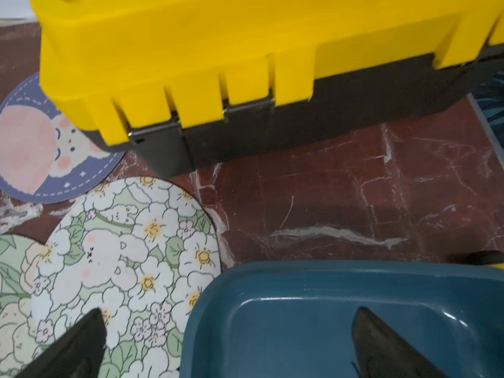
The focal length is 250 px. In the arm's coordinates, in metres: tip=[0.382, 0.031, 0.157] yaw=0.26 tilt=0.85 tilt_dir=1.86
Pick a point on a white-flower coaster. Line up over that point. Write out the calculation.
White-flower coaster: at (128, 252)
Going straight down, the gripper lands at: (232, 301)
Offset right in the picture ≈ -0.103 m
Offset up in the picture ≈ 0.040 m
Picture right, in the arm's axes = (cos(yaw), sin(yaw)) = (cos(0.26), sin(0.26)) = (0.966, 0.257)
Picture up, in the arm's axes = (-sin(yaw), cos(yaw)) = (-0.257, 0.966)
Move = offset right × picture right + offset up × picture up = -0.103 × (0.966, 0.257) + 0.040 × (-0.257, 0.966) = (-0.110, 0.012) m
Target = tip + move = (0.382, 0.031) + (-0.110, 0.012) = (0.272, 0.043) m
Length of the move = √((-0.110)² + 0.012²) = 0.111 m
Already lined up (within 0.02 m)? 0.111 ≥ 0.02, so no
